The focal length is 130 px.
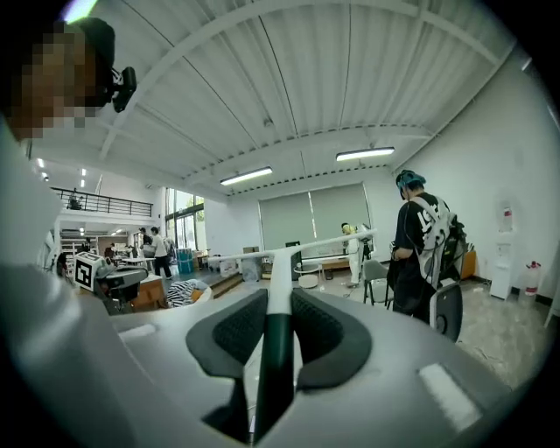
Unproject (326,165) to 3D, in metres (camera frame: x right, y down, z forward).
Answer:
(1.210, -1.513, 3.210)

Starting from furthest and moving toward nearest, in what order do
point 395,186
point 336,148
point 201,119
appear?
point 395,186
point 336,148
point 201,119

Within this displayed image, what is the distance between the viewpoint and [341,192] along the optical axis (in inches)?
151.99

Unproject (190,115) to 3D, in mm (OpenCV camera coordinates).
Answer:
(-1135, -1361, 1184)

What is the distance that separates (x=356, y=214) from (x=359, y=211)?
141 mm

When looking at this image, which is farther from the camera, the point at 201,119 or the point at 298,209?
the point at 298,209

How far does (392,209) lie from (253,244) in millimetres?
4619

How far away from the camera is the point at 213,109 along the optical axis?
122.2 centimetres

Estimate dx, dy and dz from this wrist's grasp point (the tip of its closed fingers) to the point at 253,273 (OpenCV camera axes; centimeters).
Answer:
(-80.8, 143.8, 363.3)

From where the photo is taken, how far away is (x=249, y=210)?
445.5cm

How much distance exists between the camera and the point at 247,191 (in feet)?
14.44

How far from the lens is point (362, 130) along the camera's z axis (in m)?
1.76

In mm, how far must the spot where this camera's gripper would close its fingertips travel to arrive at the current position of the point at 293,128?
2285

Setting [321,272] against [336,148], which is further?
[321,272]

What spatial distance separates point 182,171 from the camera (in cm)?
241.1

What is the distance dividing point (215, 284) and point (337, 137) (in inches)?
162.15

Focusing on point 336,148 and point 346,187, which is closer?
point 336,148

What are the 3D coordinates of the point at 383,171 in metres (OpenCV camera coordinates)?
(3.223, -1.611, 3.374)

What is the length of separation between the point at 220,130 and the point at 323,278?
3.75m

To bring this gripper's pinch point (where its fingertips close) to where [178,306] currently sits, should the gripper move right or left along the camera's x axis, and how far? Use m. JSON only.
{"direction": "left", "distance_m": 1.783}

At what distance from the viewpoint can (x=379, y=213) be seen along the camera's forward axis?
345.3 cm

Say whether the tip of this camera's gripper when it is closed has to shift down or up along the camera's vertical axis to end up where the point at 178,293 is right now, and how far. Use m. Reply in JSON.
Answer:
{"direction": "down", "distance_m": 1.263}

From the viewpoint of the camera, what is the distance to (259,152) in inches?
87.45

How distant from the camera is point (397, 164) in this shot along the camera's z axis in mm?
2832

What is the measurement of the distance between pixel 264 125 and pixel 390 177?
403.7 cm

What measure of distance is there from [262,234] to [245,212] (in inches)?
39.02

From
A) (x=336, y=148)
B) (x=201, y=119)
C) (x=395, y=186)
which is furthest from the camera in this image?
(x=395, y=186)
